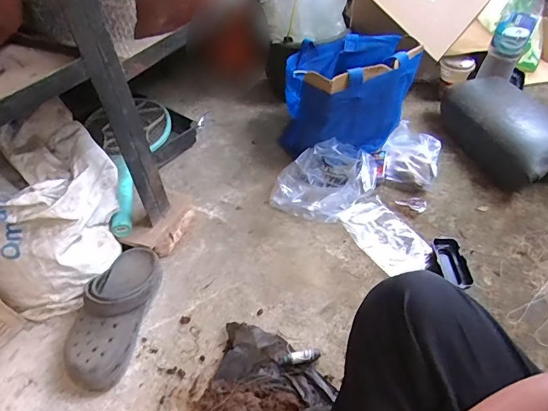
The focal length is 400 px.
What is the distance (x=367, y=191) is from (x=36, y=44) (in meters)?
0.622

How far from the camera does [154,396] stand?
62.1cm

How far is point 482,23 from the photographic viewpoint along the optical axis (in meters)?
1.228

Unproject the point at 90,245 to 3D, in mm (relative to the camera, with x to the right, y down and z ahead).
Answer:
(-313, 69, 706)

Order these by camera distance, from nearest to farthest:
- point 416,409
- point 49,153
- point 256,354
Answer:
point 416,409
point 256,354
point 49,153

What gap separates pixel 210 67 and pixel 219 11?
0.575 ft

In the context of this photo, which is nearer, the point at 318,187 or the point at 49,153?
the point at 49,153

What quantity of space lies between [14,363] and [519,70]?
140.2 cm

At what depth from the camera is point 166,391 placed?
2.053ft

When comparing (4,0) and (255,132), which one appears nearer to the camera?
(4,0)

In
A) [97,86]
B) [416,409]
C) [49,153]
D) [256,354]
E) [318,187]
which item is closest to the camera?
[416,409]

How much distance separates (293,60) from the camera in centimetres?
93.1

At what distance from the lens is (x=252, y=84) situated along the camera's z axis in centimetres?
115.1

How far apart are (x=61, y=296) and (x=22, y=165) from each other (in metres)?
0.228

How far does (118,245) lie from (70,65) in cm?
32.7

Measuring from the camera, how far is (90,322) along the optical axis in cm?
64.3

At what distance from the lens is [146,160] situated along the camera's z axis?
70.3cm

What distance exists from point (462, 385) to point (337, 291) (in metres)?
0.349

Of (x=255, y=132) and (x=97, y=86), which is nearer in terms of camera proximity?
(x=97, y=86)

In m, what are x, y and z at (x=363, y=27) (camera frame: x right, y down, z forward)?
(0.253, -0.500, 1.109)

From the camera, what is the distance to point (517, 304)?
0.686 meters

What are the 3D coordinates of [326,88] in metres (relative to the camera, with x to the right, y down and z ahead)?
(0.107, -0.236, 0.799)

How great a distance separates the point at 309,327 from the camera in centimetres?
67.9
